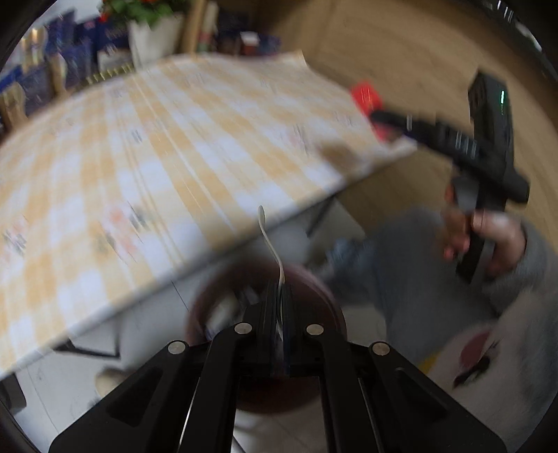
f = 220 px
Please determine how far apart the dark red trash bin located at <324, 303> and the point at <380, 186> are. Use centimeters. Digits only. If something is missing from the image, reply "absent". 63.0
